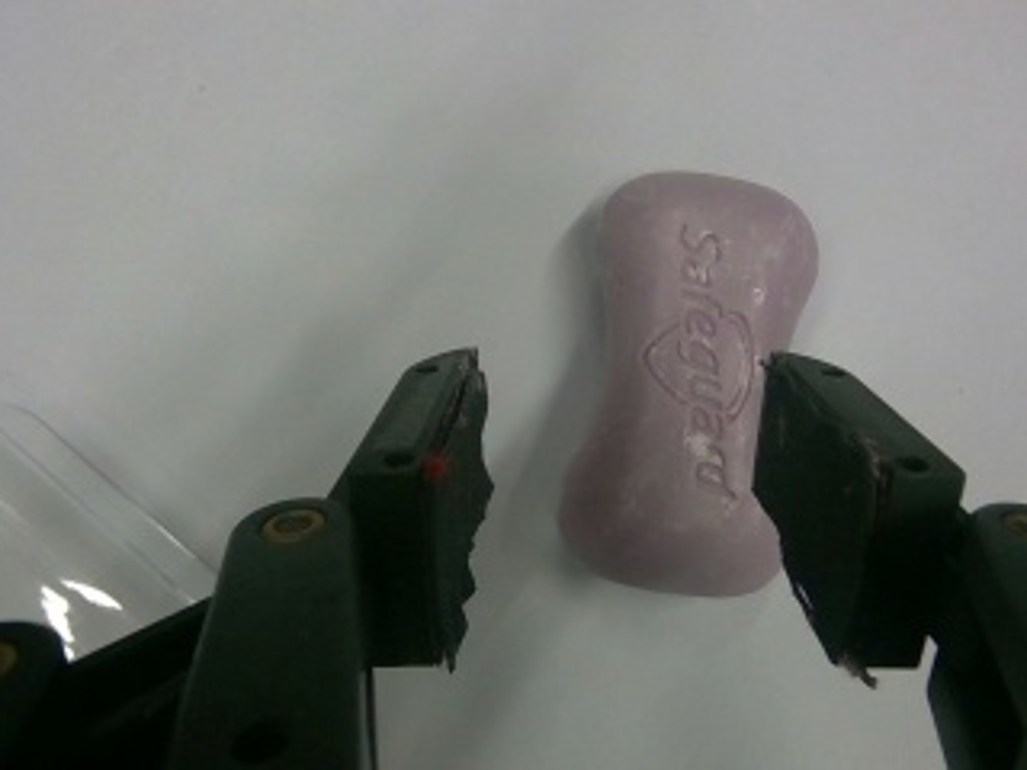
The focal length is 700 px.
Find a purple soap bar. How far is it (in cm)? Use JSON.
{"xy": [691, 399], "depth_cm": 14.0}
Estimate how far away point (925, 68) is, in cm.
19.1
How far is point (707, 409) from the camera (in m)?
0.139
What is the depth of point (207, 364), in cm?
17.1
